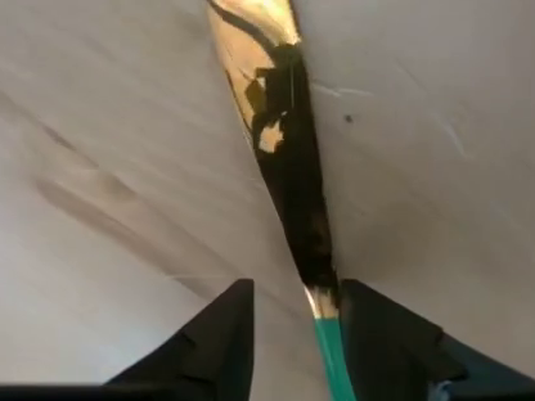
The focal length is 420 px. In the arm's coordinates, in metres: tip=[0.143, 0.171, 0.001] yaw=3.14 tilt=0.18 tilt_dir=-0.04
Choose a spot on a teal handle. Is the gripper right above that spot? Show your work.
Teal handle: pixel (327, 341)
Spot straight below the gripper: (302, 296)
Gap right in the picture ≈ 0.008 m
Gap up in the picture ≈ -0.010 m
Picture right, in the arm's axes = (cos(yaw), sin(yaw)) = (cos(3.14), sin(3.14)) = (-1.000, 0.002)
Picture up, in the arm's axes = (-sin(yaw), cos(yaw)) = (-0.002, -1.000)
Move = gap right · picture right + gap up · picture up = 0.008 · (-1.000, 0.002) + (-0.010) · (-0.002, -1.000) = (-0.008, 0.010) m
Goal = tip + move = (0.143, 0.171) + (-0.008, 0.010) = (0.135, 0.181) m
Distance to move = √((-0.008)² + 0.010²) = 0.013 m
Lined up (within 0.02 m)? 0.013 < 0.02, so yes
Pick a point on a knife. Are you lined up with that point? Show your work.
Knife: pixel (283, 162)
Spot straight below the gripper: (302, 296)
Gap right in the picture ≈ -0.005 m
Gap up in the picture ≈ 0.035 m
Picture right, in the arm's axes = (cos(yaw), sin(yaw)) = (cos(3.14), sin(3.14)) = (-1.000, 0.002)
Picture up, in the arm's axes = (-sin(yaw), cos(yaw)) = (-0.002, -1.000)
Move = gap right · picture right + gap up · picture up = -0.005 · (-1.000, 0.002) + 0.035 · (-0.002, -1.000) = (0.005, -0.035) m
Goal = tip + move = (0.143, 0.171) + (0.005, -0.035) = (0.148, 0.136) m
Distance to move = √(0.005² + (-0.035)²) = 0.035 m
Lined up (within 0.02 m)? 0.035 ≥ 0.02, so no
